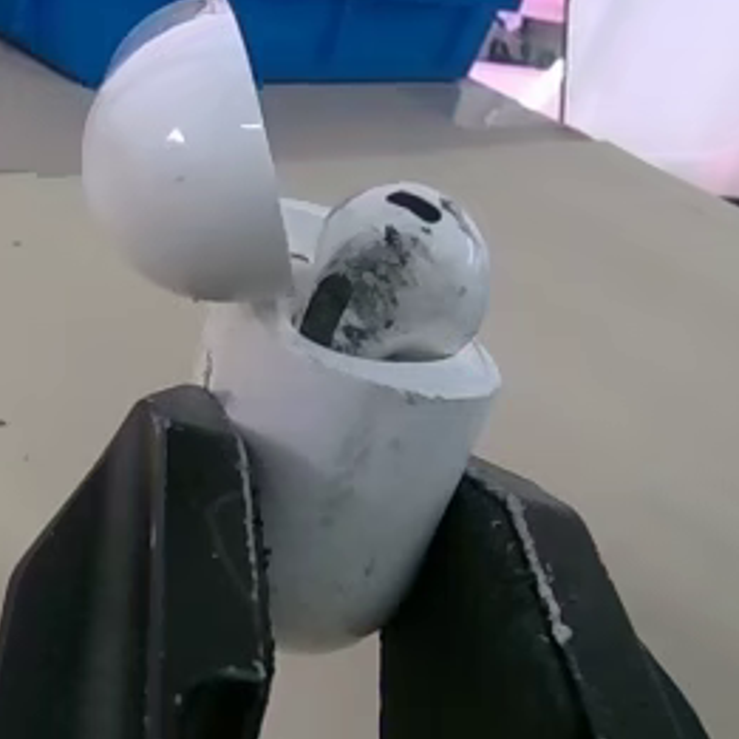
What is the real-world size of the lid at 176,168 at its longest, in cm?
2.1 cm, roughly.

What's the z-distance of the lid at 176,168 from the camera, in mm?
About 75 mm.

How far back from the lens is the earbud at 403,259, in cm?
7.9 cm from the camera.

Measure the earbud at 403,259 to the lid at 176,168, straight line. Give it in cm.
Estimated: 1.7 cm.

